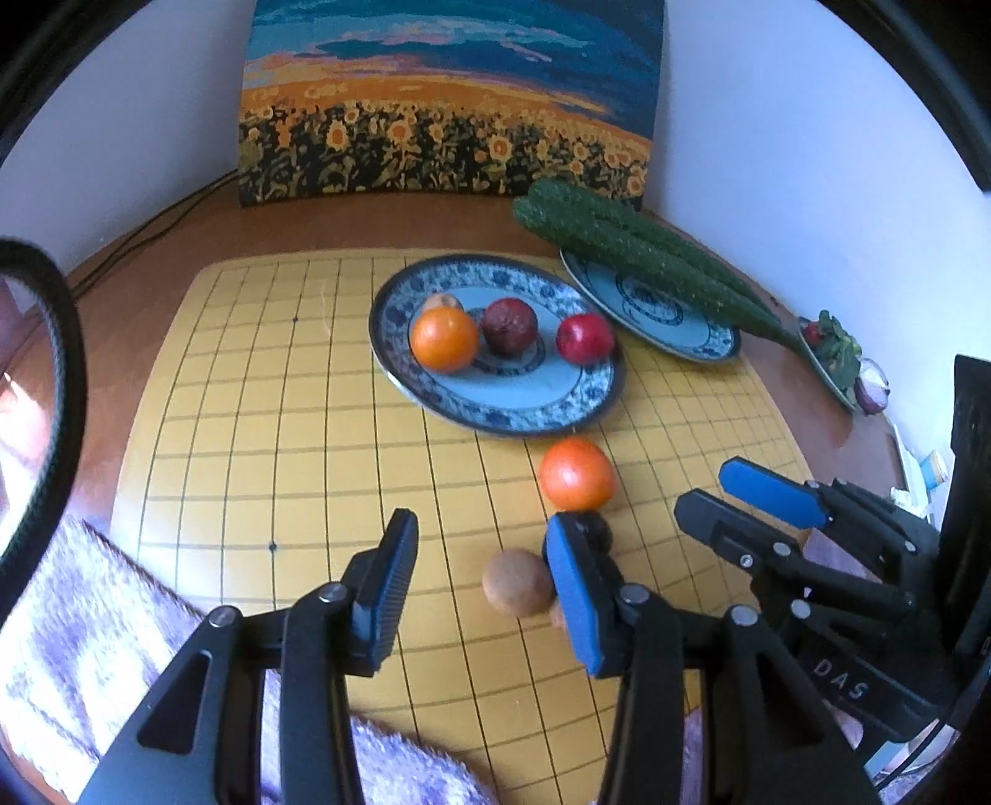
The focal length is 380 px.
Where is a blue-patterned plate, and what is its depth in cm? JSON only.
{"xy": [527, 402], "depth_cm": 19.0}
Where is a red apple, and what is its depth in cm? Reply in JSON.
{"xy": [584, 336], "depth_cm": 19.3}
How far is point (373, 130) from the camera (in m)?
0.277
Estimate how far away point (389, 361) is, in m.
0.175
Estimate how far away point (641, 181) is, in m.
0.394
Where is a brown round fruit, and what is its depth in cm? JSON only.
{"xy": [517, 583], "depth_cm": 12.1}
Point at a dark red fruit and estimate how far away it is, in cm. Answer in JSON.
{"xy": [509, 326], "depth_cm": 18.3}
